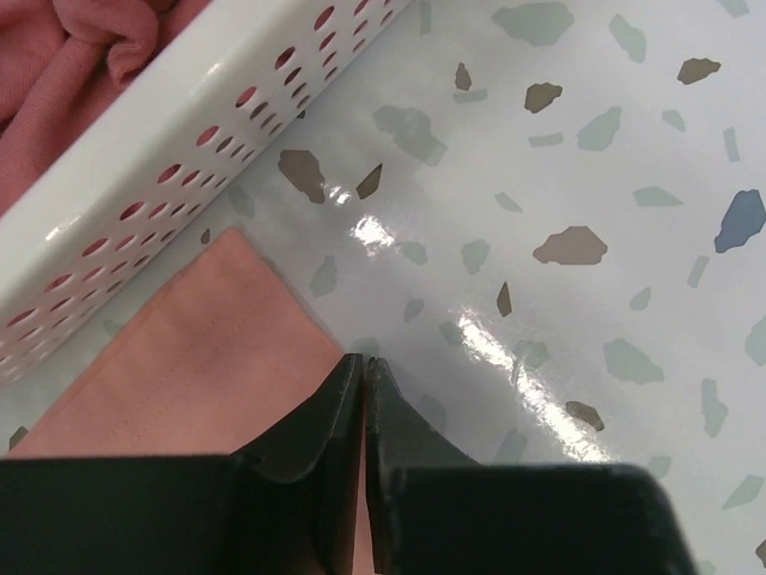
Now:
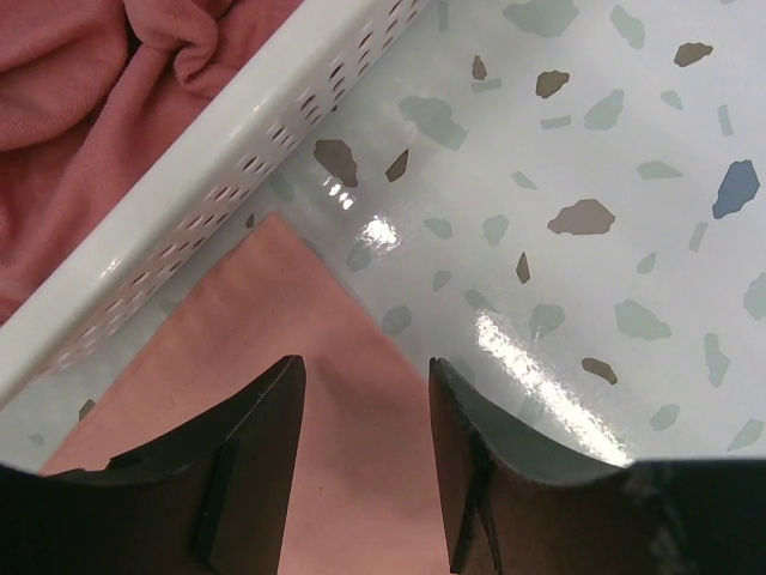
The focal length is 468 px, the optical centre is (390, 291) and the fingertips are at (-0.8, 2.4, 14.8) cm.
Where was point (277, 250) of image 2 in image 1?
[234, 270]
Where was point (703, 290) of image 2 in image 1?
[701, 331]
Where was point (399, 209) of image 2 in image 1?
[369, 229]
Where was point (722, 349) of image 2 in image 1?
[720, 396]
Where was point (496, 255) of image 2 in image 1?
[474, 285]
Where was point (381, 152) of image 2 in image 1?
[352, 166]
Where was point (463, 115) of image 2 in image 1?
[444, 128]
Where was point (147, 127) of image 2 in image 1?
[73, 133]
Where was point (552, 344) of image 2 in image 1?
[533, 384]
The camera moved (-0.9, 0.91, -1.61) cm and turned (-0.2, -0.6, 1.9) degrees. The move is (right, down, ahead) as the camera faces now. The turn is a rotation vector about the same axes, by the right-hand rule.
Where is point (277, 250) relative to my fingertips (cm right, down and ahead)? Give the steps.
In image 1: (234, 270)
Lens distortion: small
With the camera's turn undone = (234, 270) rotated by (0.2, 0.6, -1.9) degrees = (239, 274)
Parallax in x = 239 - 277 = -38 px
Pixels from centre = 239 - 390 = -151 px
Depth = (focal length · move right - pixels from centre · move ahead) / parallax = (468 · (-0.9) - (-151) · (-1.61)) / (-38) = (-421.2 - 243.11) / (-38) = -664.31 / (-38) = 17.5 cm
Right of the camera = (x - centre x) · depth / focal length = (277 - 390) · 17.5 / 468 = -4.2 cm
Down from the camera = (y - centre y) · depth / focal length = (250 - 291) · 17.5 / 468 = -1.5 cm
From the fingertips = (right, down, depth) - fingertips = (-4.2, -1.5, 17.5) - (-0.8, 2.4, 14.8) = (-3.4, -3.9, 2.7) cm
Between the fingers? no
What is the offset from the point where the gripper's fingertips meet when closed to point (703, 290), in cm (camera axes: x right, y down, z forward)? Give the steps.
In image 1: (701, 331)
Lens distortion: small
With the camera's turn undone = (701, 331) rotated by (0.2, 0.6, -1.9) degrees = (709, 319)
Parallax in y = 319 - 290 = 29 px
Pixels from centre = 319 - 291 = 28 px
Depth = (focal length · move down - pixels from centre · move ahead) / parallax = (468 · 0.91 - 28 · (-1.61)) / 29 = (425.88 - (-45.08)) / 29 = 470.96 / 29 = 16.2 cm
Right of the camera ≈ 11.0 cm
Down from the camera ≈ 0.0 cm
From the fingertips = (right, down, depth) - fingertips = (11.0, 0.0, 16.2) - (-0.8, 2.4, 14.8) = (11.8, -2.4, 1.4) cm
Between the fingers? no
